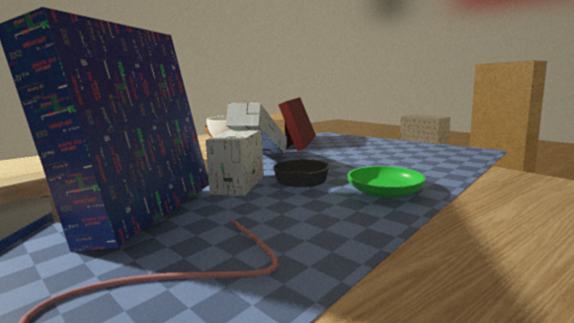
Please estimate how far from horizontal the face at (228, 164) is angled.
90°
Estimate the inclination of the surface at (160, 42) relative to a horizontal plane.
79°
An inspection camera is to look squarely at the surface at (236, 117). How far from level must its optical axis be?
26°
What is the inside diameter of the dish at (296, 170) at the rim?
7 cm
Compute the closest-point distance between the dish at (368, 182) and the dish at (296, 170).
3 cm
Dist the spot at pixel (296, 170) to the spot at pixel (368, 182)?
10 cm
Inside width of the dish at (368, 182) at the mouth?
8 cm
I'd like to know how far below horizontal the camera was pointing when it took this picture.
14°
